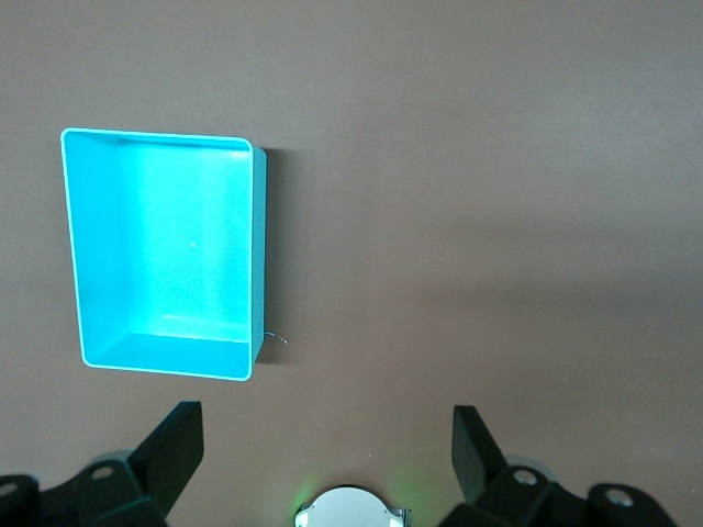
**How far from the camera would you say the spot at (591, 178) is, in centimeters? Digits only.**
59.7

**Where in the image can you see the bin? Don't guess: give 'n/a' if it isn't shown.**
(165, 253)

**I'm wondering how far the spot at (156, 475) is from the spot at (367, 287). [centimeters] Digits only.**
53.9

